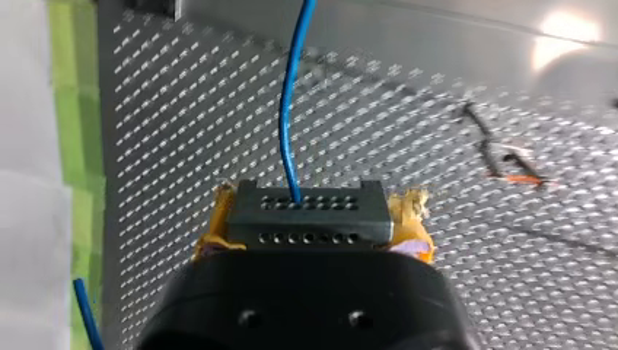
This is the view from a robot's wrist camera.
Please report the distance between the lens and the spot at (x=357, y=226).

Somewhere near 11 centimetres.

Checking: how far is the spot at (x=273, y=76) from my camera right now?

Depth: 43 centimetres.

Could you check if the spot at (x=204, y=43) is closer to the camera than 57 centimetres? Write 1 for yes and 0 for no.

1

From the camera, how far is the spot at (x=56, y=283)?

It's about 59 centimetres away.

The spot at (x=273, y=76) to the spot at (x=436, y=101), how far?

It comes to 16 centimetres.

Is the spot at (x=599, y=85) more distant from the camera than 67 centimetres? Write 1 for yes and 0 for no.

0

